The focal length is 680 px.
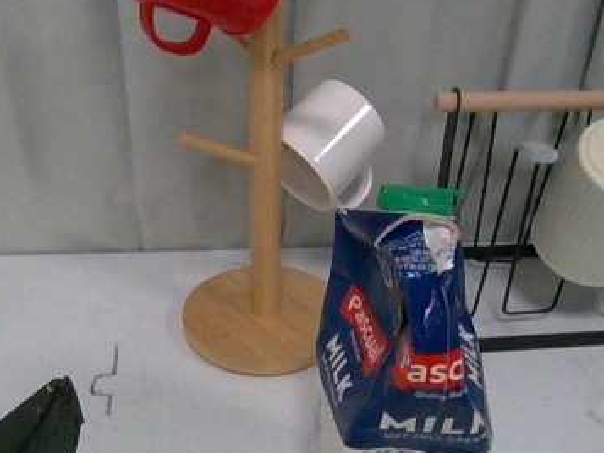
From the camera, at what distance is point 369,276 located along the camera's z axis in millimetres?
269

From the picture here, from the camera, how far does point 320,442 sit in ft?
1.087

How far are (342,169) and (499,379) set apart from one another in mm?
185

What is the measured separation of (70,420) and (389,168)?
49.2cm

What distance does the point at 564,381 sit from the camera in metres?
0.480

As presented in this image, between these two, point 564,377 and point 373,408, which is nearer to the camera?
point 373,408

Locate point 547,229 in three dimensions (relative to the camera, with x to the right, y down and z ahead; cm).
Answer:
(17.2, 0.2, 47.8)

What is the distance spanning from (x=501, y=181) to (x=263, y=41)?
265mm

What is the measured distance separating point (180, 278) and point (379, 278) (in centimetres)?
34.0

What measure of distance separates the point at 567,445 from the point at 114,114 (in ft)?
1.295

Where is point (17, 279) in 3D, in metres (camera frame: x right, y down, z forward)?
(-0.239, 0.045, 0.560)

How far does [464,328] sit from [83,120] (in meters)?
0.366

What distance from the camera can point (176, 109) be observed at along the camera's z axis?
50.9 centimetres

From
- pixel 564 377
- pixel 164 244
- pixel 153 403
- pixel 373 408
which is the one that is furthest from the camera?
pixel 164 244

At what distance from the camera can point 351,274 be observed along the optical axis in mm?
294

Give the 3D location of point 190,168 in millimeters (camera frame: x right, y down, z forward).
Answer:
(-90, -47, 545)

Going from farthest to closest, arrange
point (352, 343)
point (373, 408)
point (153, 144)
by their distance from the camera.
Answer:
point (153, 144) → point (352, 343) → point (373, 408)

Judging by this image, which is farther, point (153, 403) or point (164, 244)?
point (164, 244)

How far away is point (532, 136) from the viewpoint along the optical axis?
549mm

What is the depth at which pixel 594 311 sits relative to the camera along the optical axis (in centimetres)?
54.3

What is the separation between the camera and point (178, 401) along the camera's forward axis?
447mm

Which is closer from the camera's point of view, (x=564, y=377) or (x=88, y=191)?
(x=564, y=377)

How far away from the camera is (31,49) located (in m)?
0.477
